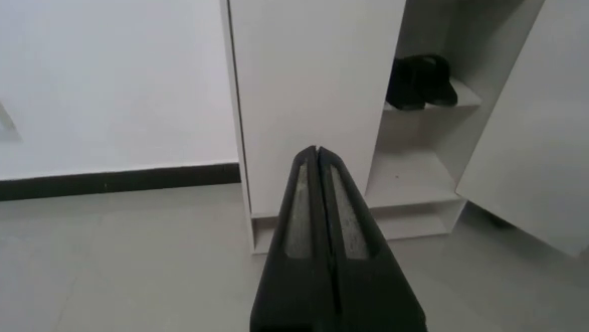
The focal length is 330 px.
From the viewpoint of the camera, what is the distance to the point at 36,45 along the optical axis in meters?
0.714

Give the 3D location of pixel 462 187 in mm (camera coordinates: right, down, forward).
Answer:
(400, 52, 785)

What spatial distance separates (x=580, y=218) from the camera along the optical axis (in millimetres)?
635

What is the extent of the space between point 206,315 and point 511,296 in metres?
0.714

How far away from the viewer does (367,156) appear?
665 mm

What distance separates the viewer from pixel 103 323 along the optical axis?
0.719 metres

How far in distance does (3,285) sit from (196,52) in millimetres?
725

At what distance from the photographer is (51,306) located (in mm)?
741

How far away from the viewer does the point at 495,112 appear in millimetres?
659

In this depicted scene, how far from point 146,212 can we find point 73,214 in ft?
0.672

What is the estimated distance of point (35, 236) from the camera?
866mm

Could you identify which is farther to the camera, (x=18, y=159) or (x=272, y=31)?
(x=18, y=159)

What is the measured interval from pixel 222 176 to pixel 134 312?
0.422m

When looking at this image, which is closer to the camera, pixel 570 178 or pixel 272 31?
pixel 272 31

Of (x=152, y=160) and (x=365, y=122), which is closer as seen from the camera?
(x=365, y=122)

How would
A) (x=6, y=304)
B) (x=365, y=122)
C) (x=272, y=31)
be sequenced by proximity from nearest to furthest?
(x=272, y=31)
(x=365, y=122)
(x=6, y=304)

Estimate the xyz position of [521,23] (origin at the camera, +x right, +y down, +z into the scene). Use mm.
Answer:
(408, -256, 599)

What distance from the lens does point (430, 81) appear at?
0.742 metres

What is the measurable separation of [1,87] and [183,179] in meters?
0.470

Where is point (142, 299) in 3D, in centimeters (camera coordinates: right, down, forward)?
(-35.6, 31.2, 75.6)

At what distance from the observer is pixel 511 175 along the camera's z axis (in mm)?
691

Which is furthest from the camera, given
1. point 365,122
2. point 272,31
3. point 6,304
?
point 6,304

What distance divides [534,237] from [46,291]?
4.093 ft
